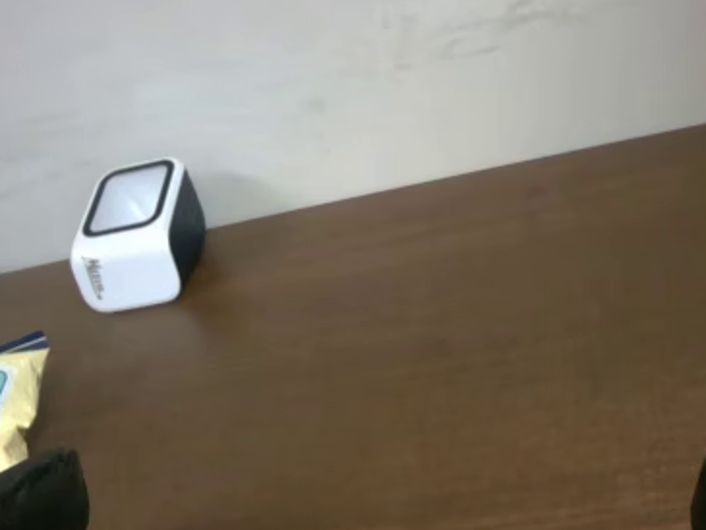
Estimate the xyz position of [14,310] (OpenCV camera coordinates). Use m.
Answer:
(-0.320, 0.043, 0.612)

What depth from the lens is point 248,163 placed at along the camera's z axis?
2.062 feet

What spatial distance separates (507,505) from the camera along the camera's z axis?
286 mm

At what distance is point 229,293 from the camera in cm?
53.3

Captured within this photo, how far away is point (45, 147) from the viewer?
63.0cm

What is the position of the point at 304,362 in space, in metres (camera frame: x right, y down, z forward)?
(-0.031, 0.065, 0.422)

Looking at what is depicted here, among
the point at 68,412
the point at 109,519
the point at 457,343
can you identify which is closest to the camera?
the point at 109,519

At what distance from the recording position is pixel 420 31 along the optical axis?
0.56 meters

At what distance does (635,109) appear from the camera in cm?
58.1

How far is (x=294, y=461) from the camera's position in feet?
1.14

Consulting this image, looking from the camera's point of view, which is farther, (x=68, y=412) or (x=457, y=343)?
(x=68, y=412)

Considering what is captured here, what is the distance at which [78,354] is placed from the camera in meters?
0.51

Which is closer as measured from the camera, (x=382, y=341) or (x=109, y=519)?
(x=109, y=519)

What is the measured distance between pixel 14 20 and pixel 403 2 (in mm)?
349

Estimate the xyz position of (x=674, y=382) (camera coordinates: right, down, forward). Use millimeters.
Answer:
(169, 62, 322)

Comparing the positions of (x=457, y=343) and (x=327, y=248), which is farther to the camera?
(x=327, y=248)

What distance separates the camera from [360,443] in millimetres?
345

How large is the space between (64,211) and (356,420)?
0.45m

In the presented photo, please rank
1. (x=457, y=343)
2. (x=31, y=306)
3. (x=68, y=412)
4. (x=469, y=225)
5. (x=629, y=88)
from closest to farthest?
(x=457, y=343) → (x=68, y=412) → (x=469, y=225) → (x=629, y=88) → (x=31, y=306)

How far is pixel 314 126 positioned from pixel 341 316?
0.23m

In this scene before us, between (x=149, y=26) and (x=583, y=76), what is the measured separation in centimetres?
39.8

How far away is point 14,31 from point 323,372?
0.43 m

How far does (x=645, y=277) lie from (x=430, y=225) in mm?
193
